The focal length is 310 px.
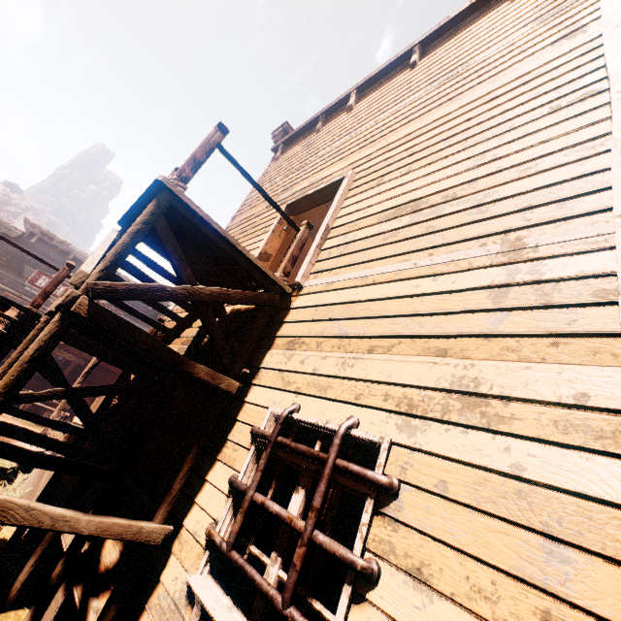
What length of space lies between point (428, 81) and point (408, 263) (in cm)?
442

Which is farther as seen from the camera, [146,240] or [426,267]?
[146,240]

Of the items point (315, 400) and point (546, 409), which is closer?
point (546, 409)

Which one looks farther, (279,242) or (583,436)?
(279,242)

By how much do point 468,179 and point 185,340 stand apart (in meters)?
5.21

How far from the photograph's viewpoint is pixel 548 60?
3512mm

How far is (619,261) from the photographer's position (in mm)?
1879

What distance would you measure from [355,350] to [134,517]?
3.34 meters

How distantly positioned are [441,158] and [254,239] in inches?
159

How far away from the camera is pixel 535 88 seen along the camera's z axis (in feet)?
11.2

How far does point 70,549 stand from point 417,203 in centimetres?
568

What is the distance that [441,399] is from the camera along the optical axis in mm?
2133

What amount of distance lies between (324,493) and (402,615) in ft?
2.39

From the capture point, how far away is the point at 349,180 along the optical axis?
5031 millimetres

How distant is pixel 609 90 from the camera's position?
8.81 feet

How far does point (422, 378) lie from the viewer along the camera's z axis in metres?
2.29

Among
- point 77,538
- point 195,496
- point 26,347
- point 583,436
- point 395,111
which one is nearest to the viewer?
point 583,436

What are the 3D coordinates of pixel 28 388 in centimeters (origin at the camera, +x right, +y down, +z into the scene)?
(-1471, 408, 1620)

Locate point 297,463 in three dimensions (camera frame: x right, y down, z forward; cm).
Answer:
(-11, 125, 255)

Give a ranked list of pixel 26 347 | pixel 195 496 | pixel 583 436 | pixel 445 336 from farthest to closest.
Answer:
1. pixel 26 347
2. pixel 195 496
3. pixel 445 336
4. pixel 583 436

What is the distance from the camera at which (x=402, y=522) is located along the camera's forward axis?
1.86 m

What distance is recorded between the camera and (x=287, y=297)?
14.2ft

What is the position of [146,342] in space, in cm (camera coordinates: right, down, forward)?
(-152, 29, 287)
